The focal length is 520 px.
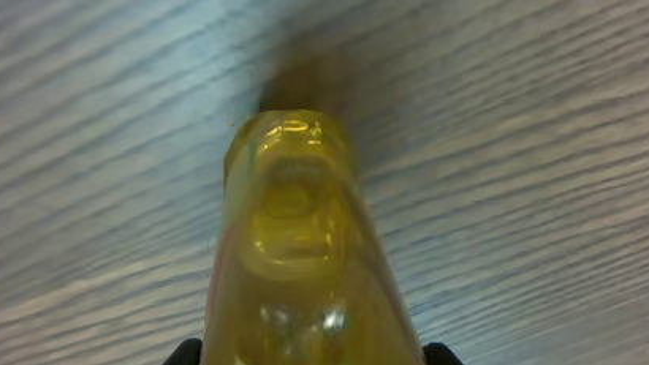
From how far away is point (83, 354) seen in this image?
9.66 inches

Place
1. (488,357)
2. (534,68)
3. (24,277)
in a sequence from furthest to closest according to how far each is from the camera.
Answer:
(488,357) → (24,277) → (534,68)

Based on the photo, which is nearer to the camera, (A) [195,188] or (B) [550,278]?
(A) [195,188]

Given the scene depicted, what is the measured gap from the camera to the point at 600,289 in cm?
24.7

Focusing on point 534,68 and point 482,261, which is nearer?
point 534,68

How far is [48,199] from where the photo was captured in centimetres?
21.9

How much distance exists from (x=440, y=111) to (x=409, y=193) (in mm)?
38

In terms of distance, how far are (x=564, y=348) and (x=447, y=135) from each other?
132 mm

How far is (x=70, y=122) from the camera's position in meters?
0.209

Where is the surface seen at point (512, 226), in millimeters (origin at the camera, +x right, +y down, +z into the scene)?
(86, 20, 234)

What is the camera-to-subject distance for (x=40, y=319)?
23.8 cm

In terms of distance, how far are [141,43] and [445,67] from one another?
0.121 m

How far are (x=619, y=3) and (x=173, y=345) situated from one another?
0.811 ft

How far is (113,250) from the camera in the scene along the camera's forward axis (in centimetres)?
22.8

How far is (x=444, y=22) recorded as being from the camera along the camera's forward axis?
203 mm

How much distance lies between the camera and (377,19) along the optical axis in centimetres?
20.1

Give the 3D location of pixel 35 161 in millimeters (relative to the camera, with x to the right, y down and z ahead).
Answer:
(-120, -9, 214)
